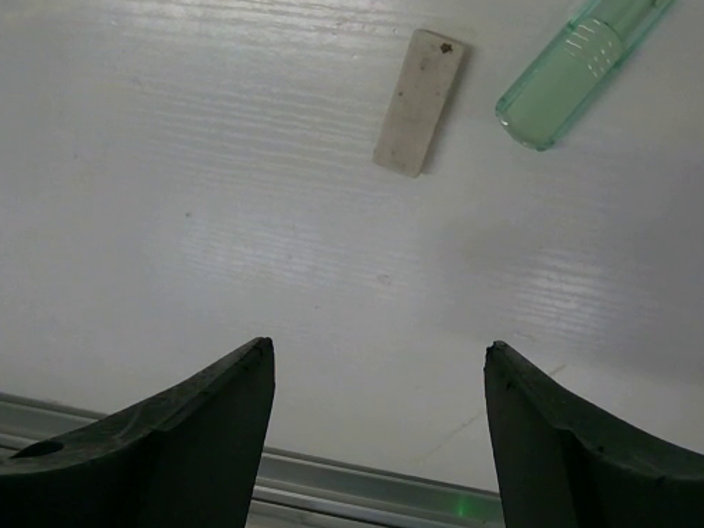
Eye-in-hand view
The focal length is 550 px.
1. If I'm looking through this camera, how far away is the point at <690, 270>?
Roughly 222 millimetres from the viewpoint.
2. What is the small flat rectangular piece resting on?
It is resting on a white surface.
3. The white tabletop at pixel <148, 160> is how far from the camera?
About 268 millimetres from the camera.
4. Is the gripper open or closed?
It is open.
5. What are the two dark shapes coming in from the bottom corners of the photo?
They are the two fingers of the gripper.
